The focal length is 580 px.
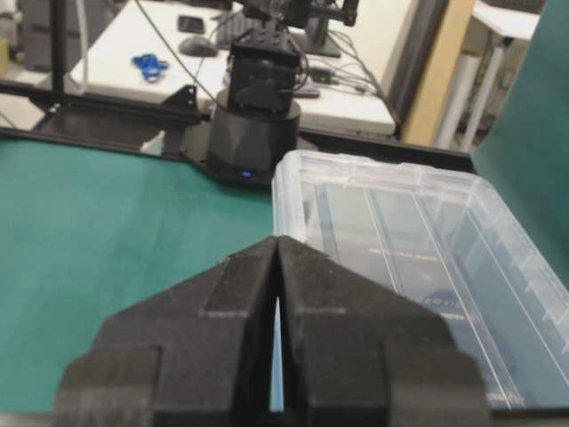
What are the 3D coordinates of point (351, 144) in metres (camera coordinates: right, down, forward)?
(0.127, -0.139, 1.037)

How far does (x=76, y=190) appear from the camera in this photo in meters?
0.757

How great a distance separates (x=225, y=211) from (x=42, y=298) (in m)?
0.265

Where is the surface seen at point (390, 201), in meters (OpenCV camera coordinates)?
(0.101, -0.019, 0.533)

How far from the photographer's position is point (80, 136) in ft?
2.970

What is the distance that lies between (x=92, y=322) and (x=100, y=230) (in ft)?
0.535

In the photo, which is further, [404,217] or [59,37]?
[59,37]

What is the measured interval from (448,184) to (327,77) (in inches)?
47.56

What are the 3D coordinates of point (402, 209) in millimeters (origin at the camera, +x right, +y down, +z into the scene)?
(113, -12, 536)

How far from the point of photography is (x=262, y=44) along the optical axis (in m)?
0.791

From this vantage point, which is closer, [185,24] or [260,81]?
[260,81]

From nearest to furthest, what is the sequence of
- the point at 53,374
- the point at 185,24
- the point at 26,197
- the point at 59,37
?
the point at 53,374
the point at 26,197
the point at 59,37
the point at 185,24

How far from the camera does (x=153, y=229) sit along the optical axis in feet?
2.297

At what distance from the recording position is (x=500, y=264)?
0.473 meters

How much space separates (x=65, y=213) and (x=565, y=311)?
21.98 inches

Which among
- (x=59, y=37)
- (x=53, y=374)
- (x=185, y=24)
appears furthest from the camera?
(x=185, y=24)

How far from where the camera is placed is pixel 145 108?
1008 mm

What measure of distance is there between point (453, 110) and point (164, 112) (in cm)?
202.3

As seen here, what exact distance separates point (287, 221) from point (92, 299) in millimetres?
265

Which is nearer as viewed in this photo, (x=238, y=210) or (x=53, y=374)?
(x=53, y=374)

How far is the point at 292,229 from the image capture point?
0.404 meters

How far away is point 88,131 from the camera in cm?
92.7

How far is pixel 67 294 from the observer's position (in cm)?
57.9
